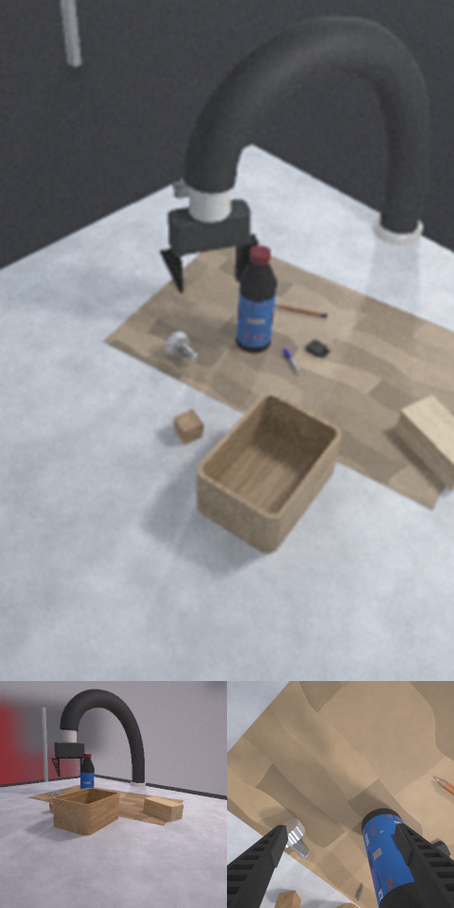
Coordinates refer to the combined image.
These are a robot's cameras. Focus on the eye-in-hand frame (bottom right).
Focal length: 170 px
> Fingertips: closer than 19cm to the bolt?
Yes.
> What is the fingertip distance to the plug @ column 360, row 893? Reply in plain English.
The separation between the fingertips and the plug @ column 360, row 893 measures 21.3cm.
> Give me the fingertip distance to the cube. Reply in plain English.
From the fingertips, the distance to the cube comes to 22.5cm.
